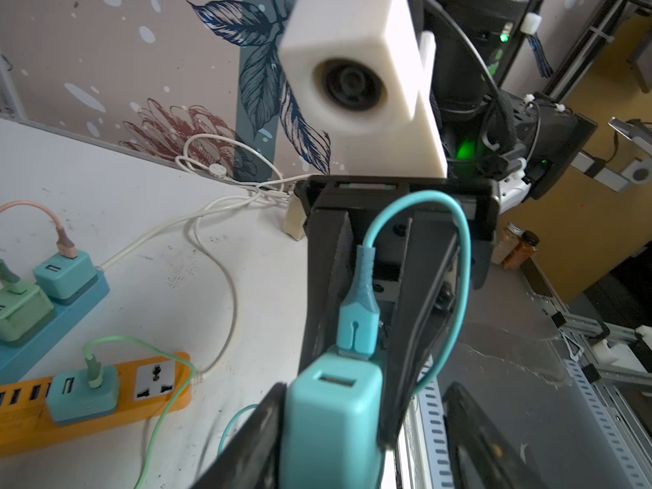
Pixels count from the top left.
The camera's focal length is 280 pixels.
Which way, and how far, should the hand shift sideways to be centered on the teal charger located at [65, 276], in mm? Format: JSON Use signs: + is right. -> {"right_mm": -316}
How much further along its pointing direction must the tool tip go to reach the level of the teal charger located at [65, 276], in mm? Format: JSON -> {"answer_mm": 178}
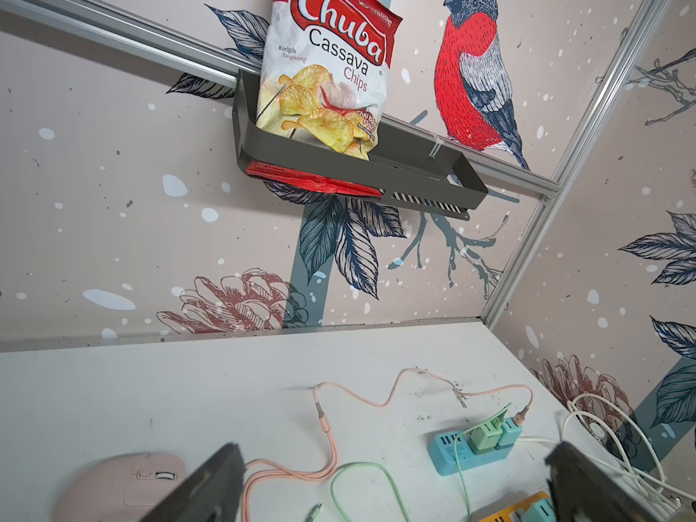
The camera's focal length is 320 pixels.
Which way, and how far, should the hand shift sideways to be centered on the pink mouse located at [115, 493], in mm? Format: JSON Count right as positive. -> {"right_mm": -284}
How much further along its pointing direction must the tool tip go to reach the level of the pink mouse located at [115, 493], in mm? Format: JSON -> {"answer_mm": 132}
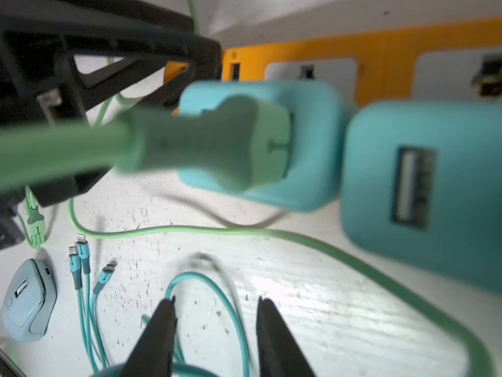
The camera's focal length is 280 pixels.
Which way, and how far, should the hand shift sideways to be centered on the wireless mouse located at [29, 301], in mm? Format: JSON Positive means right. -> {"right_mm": -202}
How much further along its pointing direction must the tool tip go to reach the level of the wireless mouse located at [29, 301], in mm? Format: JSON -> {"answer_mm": 140}
